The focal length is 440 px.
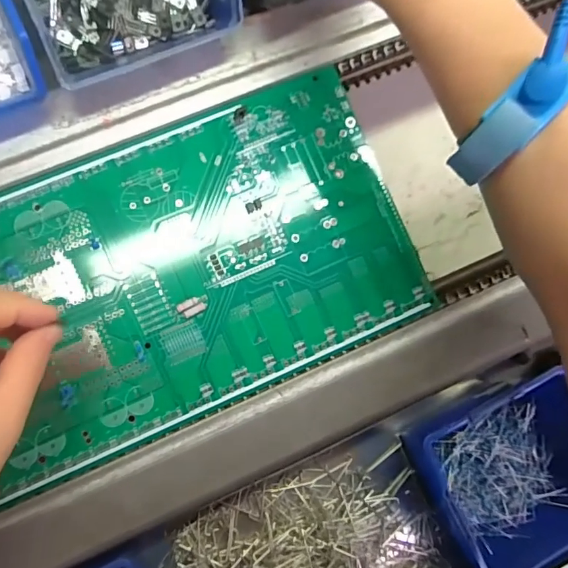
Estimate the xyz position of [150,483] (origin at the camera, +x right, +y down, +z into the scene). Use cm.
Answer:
(-8.5, 12.7, 25.8)

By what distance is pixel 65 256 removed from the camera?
0.282 m

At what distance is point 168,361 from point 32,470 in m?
0.111

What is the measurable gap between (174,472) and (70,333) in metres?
0.113

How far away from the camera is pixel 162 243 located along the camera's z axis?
29.8 cm

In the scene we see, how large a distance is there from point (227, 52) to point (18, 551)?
0.353 meters

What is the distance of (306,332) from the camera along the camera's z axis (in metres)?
0.307

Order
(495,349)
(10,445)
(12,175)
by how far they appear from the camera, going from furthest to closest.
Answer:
(495,349) > (12,175) > (10,445)

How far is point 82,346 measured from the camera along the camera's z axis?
0.904 feet

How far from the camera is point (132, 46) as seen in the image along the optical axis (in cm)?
31.0

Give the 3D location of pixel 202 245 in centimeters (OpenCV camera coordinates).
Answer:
(-5.6, -2.5, 30.3)

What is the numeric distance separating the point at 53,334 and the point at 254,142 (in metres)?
0.194

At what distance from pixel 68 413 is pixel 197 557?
145 millimetres

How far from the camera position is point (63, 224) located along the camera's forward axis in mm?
286

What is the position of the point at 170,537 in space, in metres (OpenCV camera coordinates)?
(-0.086, 0.193, 0.307)

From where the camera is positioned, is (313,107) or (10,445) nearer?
(10,445)

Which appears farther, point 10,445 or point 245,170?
point 245,170

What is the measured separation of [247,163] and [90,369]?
0.578 feet

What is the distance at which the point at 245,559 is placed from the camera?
0.307 metres

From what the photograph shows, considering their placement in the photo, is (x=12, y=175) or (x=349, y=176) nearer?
(x=12, y=175)

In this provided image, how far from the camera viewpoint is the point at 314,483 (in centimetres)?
33.3

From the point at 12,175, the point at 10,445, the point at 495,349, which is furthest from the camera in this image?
the point at 495,349

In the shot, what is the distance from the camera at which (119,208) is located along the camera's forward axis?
0.297 meters
